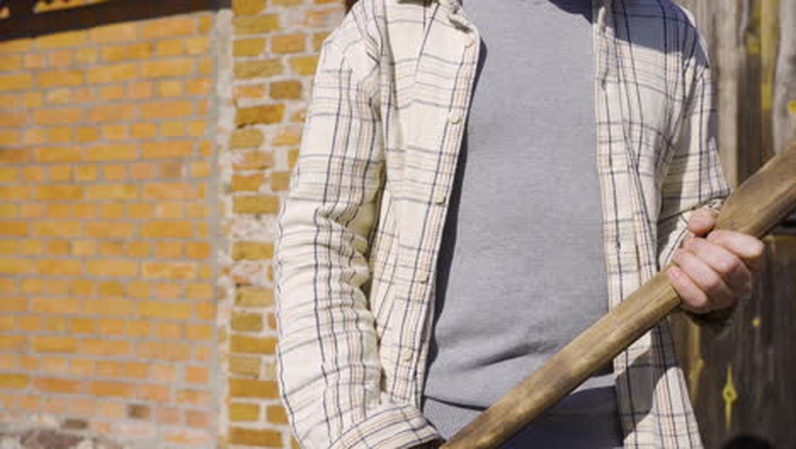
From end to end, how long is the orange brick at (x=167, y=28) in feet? 0.8 ft.
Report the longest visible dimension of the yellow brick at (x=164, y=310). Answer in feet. 0.8 ft.
